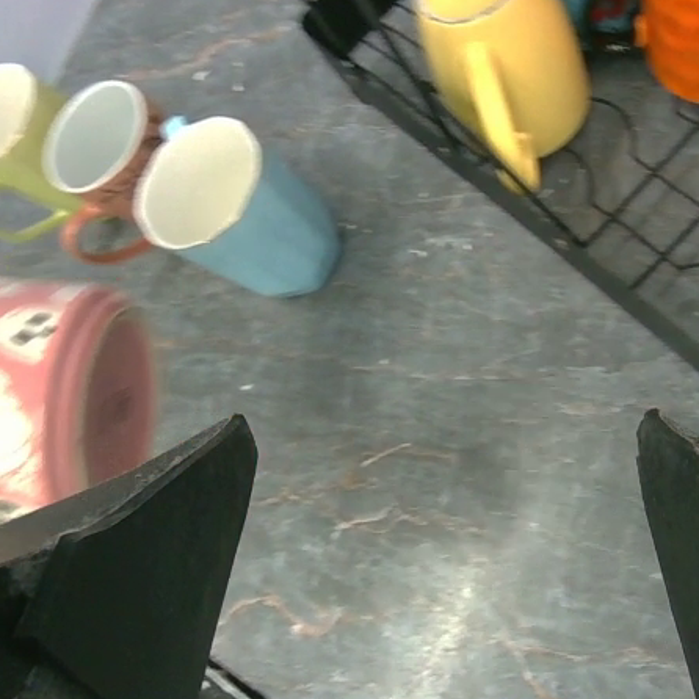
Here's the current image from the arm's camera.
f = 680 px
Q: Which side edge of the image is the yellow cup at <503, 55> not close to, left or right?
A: Left.
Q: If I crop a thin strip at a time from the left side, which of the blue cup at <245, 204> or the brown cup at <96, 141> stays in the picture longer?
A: The blue cup.
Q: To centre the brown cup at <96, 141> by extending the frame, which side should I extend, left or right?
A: Left.
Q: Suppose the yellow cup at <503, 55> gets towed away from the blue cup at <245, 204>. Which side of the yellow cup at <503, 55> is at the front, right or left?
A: Right.
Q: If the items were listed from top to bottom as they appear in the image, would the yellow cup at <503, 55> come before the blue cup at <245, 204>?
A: Yes.
